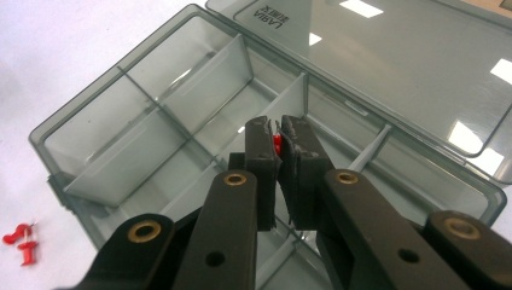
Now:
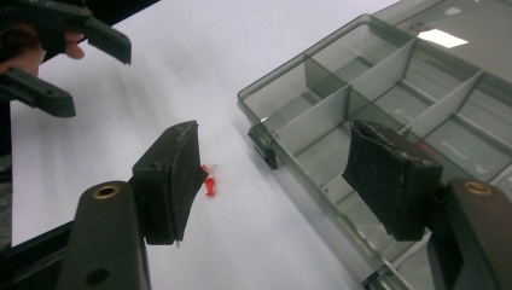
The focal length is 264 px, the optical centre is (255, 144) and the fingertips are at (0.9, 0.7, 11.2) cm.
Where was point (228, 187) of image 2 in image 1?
[56, 247]
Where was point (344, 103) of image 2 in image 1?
[171, 124]
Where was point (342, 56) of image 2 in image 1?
[191, 53]
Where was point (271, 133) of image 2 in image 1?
[62, 188]
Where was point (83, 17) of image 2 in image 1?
out of view
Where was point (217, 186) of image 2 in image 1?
[41, 249]
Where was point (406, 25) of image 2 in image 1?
[251, 13]
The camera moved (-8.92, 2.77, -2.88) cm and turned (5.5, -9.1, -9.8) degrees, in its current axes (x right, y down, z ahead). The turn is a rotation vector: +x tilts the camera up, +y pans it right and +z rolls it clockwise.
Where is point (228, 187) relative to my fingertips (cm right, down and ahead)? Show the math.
Same point in image 1: (56, 247)
Lens distortion: small
With the camera's turn undone = (56, 247) rotated by (-5.5, 9.1, 9.8) degrees = (95, 235)
Disparity in x = 95 - 228 = -133 px
Pixels from centre = 95 - 255 = -160 px
Depth = (focal length * move right - pixels from centre * move ahead) / disparity = (264 * (-8.92) - (-160) * (-2.88)) / (-133) = (-2354.88 - 460.8) / (-133) = -2815.68 / (-133) = 21.2 cm
Right of the camera = (x - centre x) * depth / focal length = (228 - 255) * 21.2 / 264 = -2.2 cm
Down from the camera = (y - centre y) * depth / focal length = (187 - 144) * 21.2 / 264 = 3.5 cm
From the fingertips = (right, down, depth) - fingertips = (-2.2, 3.5, 21.2) - (0.9, 0.7, 11.2) = (-3.1, 2.8, 10.0) cm
Between the fingers? no
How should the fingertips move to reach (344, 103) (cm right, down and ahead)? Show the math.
Same point in image 1: (171, 124)
Lens distortion: small
With the camera's turn undone = (171, 124) rotated by (-5.5, 9.1, 9.8) degrees = (218, 140)
Disparity in x = 218 - 344 = -126 px
Pixels from centre = 218 - 255 = -37 px
Depth = (focal length * move right - pixels from centre * move ahead) / disparity = (264 * (-8.92) - (-37) * (-2.88)) / (-126) = (-2354.88 - 106.56) / (-126) = -2461.44 / (-126) = 19.5 cm
Right of the camera = (x - centre x) * depth / focal length = (344 - 255) * 19.5 / 264 = 6.6 cm
Down from the camera = (y - centre y) * depth / focal length = (103 - 144) * 19.5 / 264 = -3.0 cm
From the fingertips = (right, down, depth) - fingertips = (6.6, -3.0, 19.5) - (0.9, 0.7, 11.2) = (5.7, -3.7, 8.3) cm
Between the fingers? no
